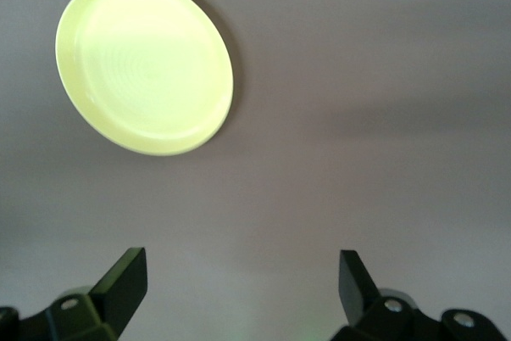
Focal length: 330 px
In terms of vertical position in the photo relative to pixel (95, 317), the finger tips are further up.
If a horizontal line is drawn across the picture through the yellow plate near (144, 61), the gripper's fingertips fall below it.
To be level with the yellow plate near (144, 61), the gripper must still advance 20 cm.
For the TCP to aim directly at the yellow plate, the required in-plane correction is 12 cm to the left and 12 cm up.
